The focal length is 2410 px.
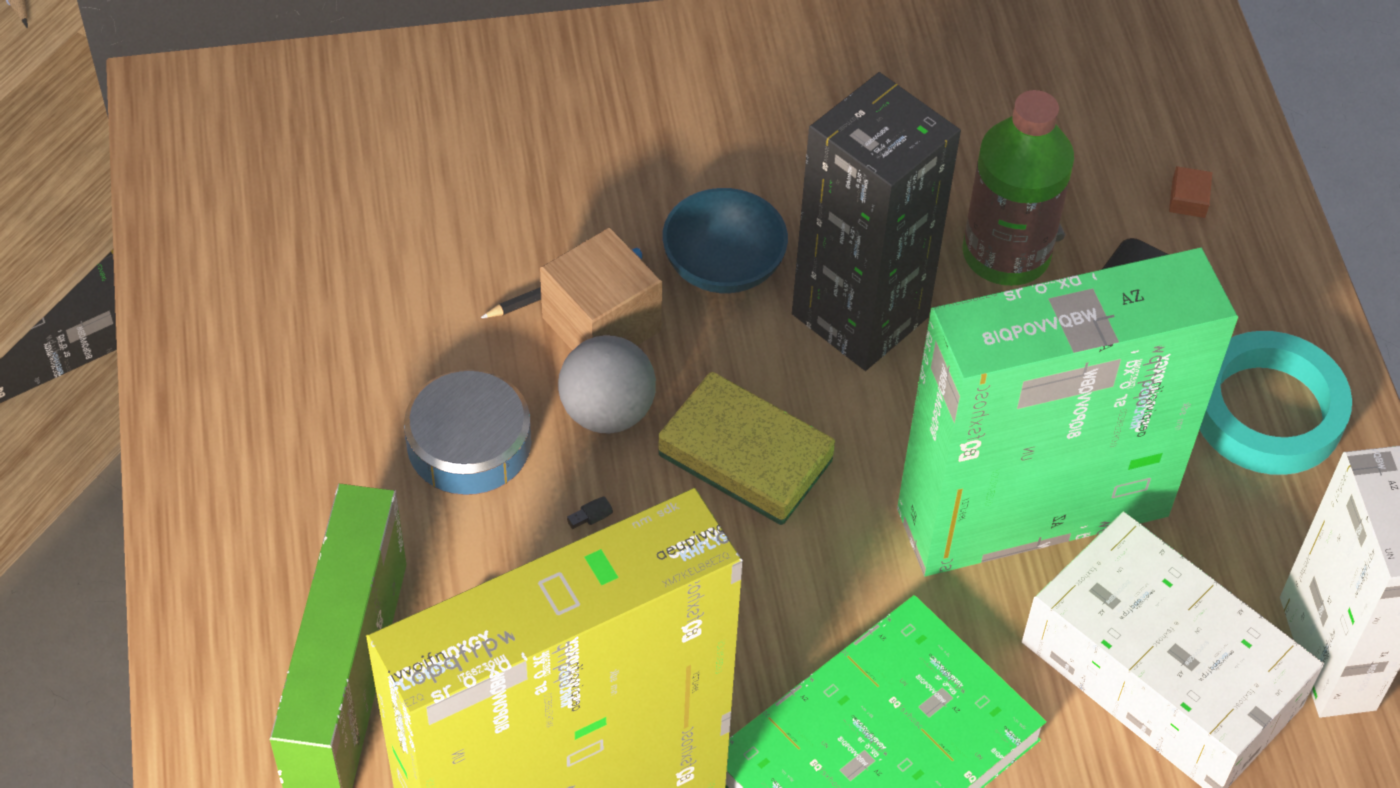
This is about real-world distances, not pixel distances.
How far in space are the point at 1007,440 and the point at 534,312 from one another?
1.299 ft

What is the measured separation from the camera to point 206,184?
5.845ft

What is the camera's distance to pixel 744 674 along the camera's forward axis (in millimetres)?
1558

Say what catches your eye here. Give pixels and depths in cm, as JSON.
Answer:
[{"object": "plug", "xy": [590, 513], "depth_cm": 161.2}, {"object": "sponge", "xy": [746, 447], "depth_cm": 162.9}]

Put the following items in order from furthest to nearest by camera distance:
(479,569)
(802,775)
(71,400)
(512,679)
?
(71,400) → (479,569) → (802,775) → (512,679)

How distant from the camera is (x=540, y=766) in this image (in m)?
1.312

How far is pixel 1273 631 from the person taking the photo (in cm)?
151.8

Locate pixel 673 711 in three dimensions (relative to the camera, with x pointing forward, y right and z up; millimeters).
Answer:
(1346, -15, -177)

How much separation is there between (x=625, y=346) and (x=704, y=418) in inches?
2.89

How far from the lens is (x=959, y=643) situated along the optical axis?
5.070 ft

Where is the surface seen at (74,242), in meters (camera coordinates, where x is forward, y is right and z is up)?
(2.420, -0.629, 0.152)

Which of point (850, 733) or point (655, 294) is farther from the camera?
point (655, 294)

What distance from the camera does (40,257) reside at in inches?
94.82

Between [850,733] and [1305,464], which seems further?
[1305,464]

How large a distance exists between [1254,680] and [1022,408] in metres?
0.228

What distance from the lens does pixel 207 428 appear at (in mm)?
1657

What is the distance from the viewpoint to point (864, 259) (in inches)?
63.32

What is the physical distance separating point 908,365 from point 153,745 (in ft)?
1.898
